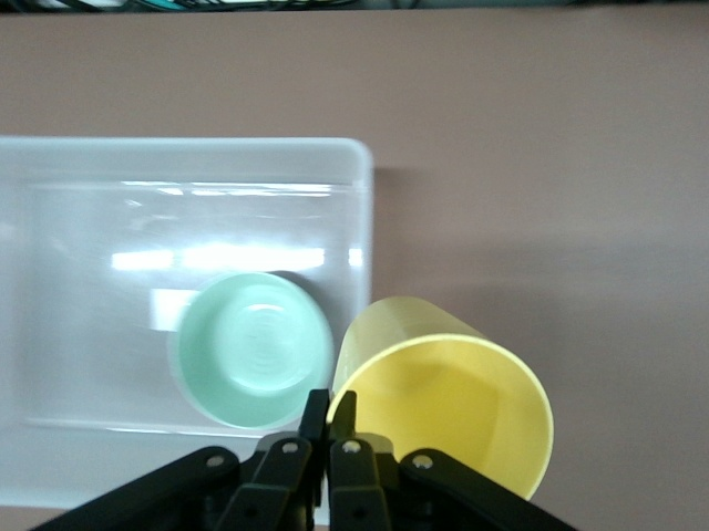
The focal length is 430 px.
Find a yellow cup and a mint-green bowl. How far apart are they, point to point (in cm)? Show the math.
Yellow cup: pixel (434, 384), depth ≈ 21.3 cm
Mint-green bowl: pixel (252, 353), depth ≈ 36.3 cm
Offset in the image plane ≈ 12.9 cm
Depth offset = 36.3 - 21.3 = 15.0 cm
Straight-line distance = √(offset in the image plane² + depth offset²) = √(12.9² + 15.0²) = 19.8 cm
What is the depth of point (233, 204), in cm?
36.0
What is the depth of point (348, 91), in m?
0.356
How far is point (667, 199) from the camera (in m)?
0.344
